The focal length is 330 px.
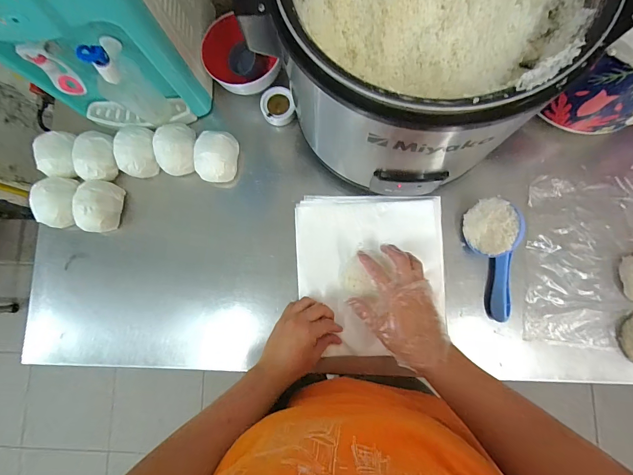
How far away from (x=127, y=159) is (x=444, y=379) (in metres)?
0.65

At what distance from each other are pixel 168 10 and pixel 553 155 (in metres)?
0.72

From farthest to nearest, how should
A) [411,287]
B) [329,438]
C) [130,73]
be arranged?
[130,73], [411,287], [329,438]

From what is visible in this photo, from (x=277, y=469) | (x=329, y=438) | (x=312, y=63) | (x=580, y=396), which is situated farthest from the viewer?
(x=580, y=396)

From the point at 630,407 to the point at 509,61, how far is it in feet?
4.92

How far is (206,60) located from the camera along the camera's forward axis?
2.026 feet

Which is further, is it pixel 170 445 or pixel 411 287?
pixel 411 287

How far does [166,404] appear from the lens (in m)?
1.57

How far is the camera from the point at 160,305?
63.2 centimetres

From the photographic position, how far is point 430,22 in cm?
44.0

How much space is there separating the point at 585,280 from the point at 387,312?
14.78 inches

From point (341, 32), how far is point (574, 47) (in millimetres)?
278

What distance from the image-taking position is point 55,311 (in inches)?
24.88

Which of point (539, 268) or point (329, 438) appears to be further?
point (539, 268)

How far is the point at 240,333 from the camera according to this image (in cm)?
61.0

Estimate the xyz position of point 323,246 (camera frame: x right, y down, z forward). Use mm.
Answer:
(14, 17, 612)

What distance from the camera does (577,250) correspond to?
58.0cm

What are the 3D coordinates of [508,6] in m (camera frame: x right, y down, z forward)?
(0.224, -0.269, 0.385)

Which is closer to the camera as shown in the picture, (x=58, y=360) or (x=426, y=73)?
(x=426, y=73)

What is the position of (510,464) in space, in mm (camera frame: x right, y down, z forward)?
(218, 255, 371)

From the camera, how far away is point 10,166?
1.04 metres

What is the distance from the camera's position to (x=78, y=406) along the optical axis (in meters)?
1.45

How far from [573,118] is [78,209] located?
2.889ft
